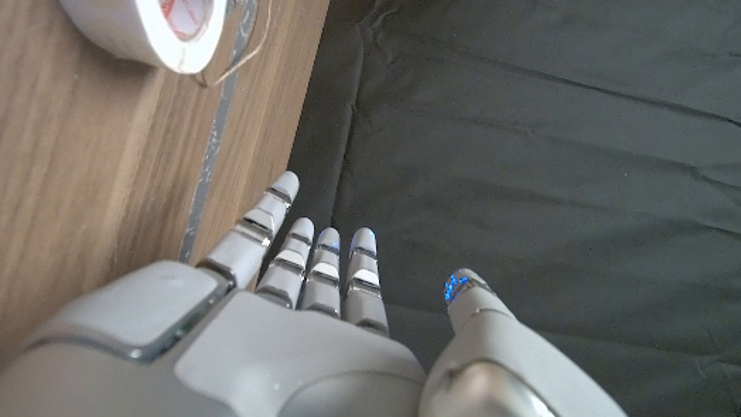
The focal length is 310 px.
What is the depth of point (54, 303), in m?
0.129
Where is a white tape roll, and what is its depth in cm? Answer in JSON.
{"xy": [150, 14], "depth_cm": 10.6}
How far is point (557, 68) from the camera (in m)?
0.504
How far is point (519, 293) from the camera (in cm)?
50.5
